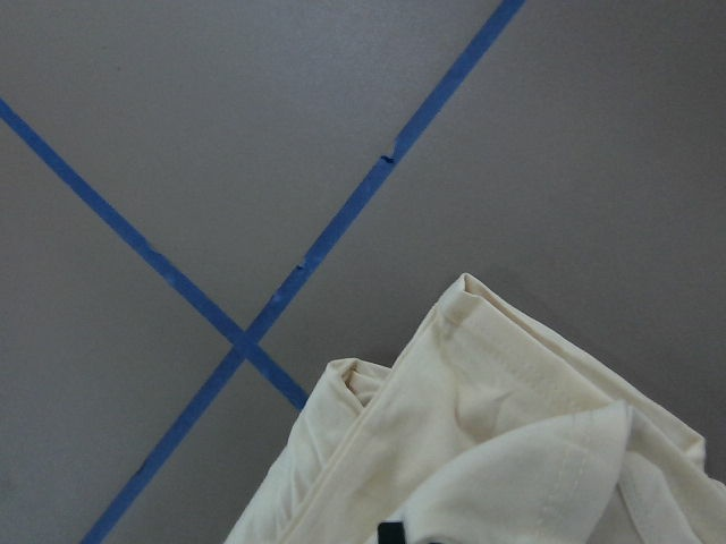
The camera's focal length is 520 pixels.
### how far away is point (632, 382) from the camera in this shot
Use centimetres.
Roughly 24.4 centimetres from the viewpoint.

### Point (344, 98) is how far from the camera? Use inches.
About 11.8 inches.

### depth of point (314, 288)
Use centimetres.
I'd estimate 28.9 centimetres.

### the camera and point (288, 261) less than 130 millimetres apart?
No

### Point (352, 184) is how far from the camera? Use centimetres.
I'd say 29.1 centimetres.

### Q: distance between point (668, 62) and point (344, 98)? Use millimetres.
~167 millimetres

